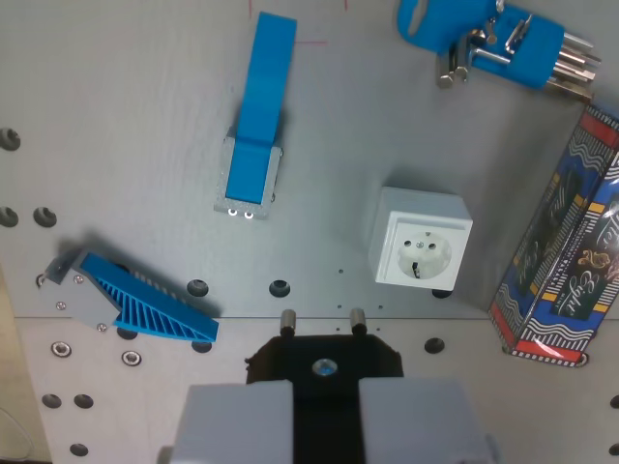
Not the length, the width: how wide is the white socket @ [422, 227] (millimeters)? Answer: approximately 70 millimeters
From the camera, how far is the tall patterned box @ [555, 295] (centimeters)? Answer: approximately 43.4 centimeters
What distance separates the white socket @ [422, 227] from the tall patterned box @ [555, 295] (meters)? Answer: approximately 0.113 meters
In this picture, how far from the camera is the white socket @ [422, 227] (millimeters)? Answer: approximately 420 millimeters
